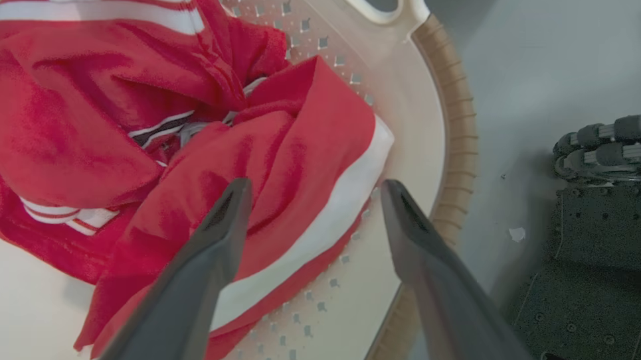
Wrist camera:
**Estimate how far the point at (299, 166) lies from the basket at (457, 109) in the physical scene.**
About 6.7 centimetres.

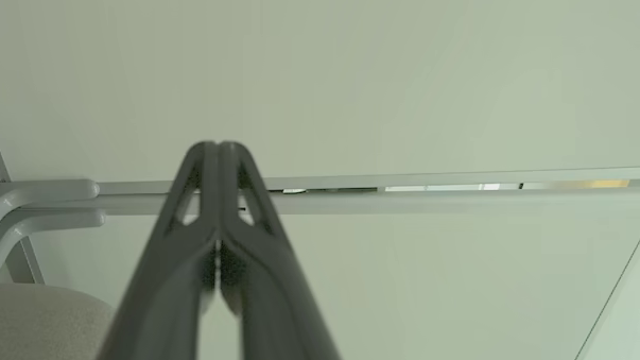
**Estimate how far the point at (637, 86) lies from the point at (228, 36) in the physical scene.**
About 48.0 centimetres.

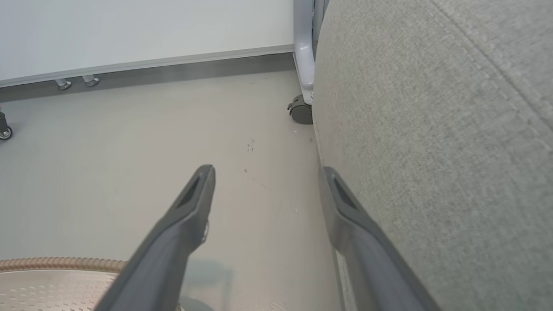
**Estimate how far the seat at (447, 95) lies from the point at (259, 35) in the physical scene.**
About 57.3 centimetres.

